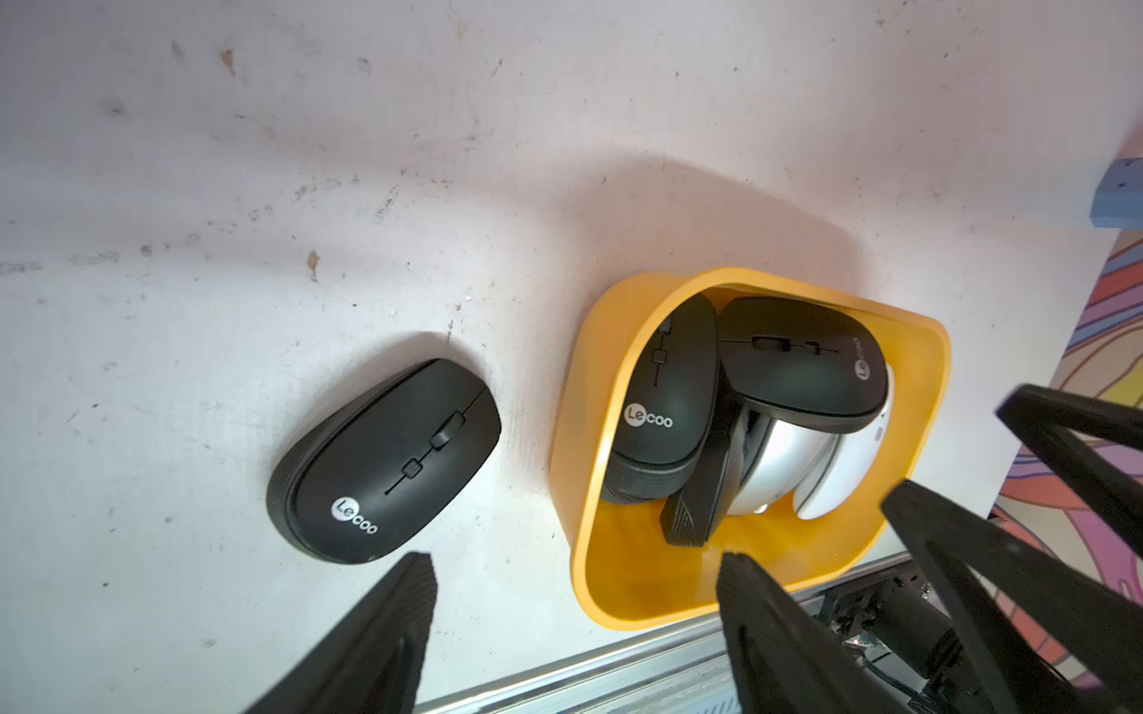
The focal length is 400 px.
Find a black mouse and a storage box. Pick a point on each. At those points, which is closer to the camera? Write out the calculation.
Black mouse: pixel (371, 474), depth ≈ 15.6 cm
Storage box: pixel (645, 583), depth ≈ 20.9 cm
Compare the depths: 15.6 < 20.9
Closer to the camera: black mouse
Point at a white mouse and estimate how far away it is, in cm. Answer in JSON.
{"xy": [819, 494], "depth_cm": 25.4}
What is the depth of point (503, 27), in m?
0.156
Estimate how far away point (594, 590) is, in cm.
18.9
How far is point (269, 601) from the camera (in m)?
0.183
